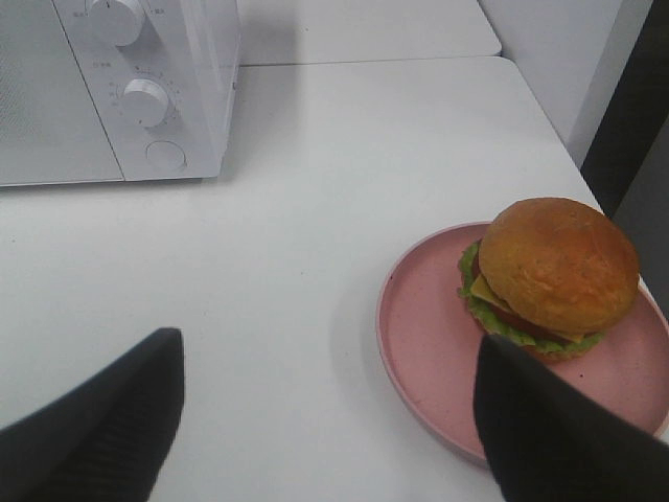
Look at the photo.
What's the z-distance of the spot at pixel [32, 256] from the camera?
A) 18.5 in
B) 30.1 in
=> A
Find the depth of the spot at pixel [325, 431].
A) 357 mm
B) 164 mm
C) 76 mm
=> A
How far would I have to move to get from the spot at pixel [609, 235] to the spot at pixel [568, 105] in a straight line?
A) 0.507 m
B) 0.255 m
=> B
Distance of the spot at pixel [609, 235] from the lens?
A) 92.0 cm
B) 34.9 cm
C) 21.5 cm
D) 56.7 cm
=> B
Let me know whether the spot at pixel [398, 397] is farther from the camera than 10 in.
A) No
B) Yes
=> B
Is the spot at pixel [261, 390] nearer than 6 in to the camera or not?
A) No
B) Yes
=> A
